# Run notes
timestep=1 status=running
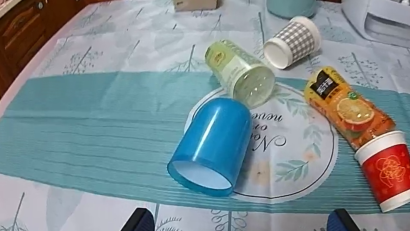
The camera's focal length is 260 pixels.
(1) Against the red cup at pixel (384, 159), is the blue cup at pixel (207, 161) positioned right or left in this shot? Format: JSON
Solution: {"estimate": "left"}
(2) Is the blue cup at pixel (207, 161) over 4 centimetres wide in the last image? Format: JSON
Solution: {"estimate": true}
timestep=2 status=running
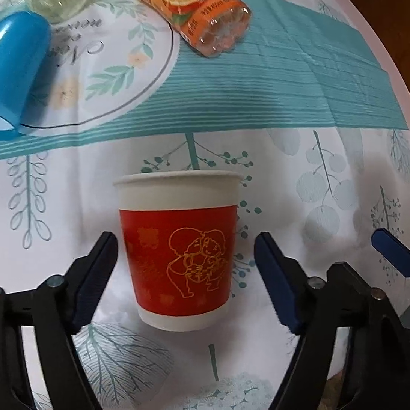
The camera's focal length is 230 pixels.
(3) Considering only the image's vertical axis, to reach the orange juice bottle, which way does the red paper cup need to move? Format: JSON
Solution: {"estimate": "up"}
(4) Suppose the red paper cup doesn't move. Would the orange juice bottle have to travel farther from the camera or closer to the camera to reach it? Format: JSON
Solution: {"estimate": "closer"}
